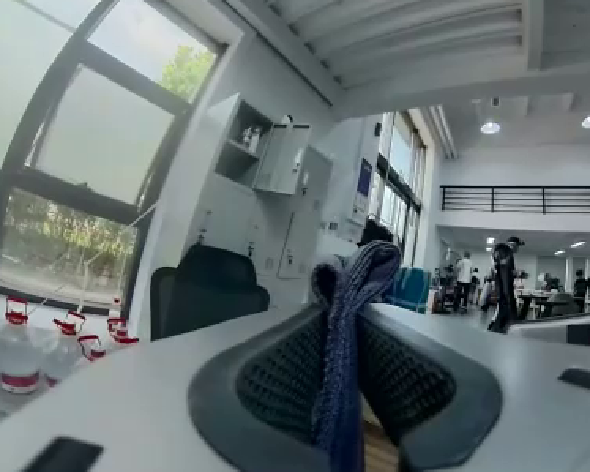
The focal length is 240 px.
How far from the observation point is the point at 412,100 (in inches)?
70.76

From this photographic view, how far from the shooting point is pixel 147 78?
1345mm

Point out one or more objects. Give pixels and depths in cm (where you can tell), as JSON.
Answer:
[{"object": "dark blue cloth", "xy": [343, 387]}, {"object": "chair", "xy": [209, 289], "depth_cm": 110.6}]

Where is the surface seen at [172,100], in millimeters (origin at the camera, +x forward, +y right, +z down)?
(1520, -930, -939)

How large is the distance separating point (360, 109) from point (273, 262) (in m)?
1.81

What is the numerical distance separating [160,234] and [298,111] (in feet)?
5.13

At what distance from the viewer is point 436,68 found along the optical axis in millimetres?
1547

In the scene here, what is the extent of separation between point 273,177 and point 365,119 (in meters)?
2.32

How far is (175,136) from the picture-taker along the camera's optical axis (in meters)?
1.61

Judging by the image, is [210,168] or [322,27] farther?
[322,27]

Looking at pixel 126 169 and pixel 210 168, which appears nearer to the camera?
pixel 210 168

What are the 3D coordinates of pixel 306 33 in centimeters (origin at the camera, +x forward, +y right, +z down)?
(166.5, 4.3, -176.7)

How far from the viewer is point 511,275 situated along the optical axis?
1471 mm

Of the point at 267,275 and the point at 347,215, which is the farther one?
the point at 347,215

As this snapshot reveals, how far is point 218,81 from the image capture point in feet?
4.82

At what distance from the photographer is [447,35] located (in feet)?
3.95

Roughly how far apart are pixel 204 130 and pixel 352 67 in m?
1.63

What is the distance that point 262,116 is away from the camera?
127.7 cm
